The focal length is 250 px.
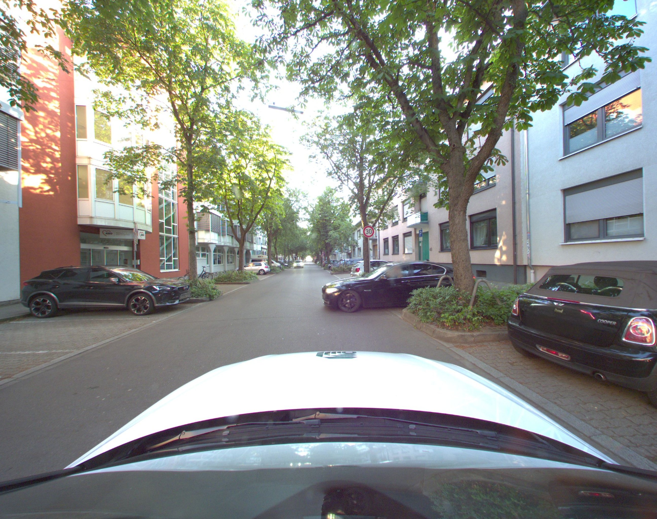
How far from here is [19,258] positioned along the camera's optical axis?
9.14 meters

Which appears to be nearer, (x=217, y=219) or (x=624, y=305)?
(x=624, y=305)

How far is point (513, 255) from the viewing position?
1089 cm

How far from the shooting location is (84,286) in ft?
24.5

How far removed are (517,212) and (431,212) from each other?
24.6 ft

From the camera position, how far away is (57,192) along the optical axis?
10887 millimetres

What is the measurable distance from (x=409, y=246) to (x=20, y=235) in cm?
2299

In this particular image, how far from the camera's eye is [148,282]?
7871 millimetres

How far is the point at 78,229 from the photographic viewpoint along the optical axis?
11824 millimetres

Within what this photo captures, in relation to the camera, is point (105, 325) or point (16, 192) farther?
point (16, 192)

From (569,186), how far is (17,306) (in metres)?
19.8

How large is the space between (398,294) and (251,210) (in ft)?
49.9

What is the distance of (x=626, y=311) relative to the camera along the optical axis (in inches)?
98.4

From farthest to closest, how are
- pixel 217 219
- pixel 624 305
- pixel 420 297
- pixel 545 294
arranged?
pixel 217 219 > pixel 420 297 > pixel 545 294 > pixel 624 305

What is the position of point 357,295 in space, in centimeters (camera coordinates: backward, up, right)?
(-729, -110, 72)

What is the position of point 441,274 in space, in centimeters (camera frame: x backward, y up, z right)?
(-735, -49, 325)

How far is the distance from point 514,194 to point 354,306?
8.98 metres

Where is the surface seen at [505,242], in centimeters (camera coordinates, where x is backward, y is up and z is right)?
(-1131, 70, 791)

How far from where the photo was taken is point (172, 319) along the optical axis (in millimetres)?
6987

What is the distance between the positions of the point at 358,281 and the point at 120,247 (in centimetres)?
1582

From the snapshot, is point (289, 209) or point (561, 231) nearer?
point (561, 231)

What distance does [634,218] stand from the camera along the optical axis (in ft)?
22.9

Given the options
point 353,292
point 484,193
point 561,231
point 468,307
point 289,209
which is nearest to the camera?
point 468,307
